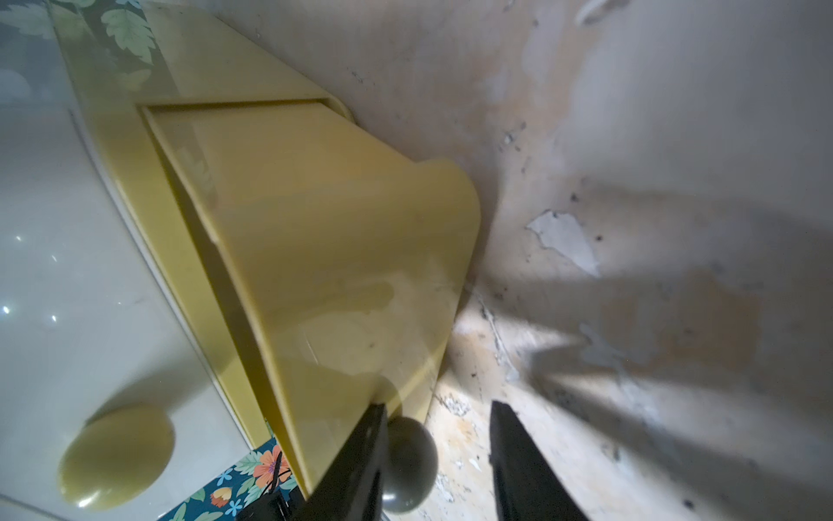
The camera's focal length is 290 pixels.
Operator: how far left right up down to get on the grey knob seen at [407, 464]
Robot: 0.8 cm to the left and 1.3 cm down.
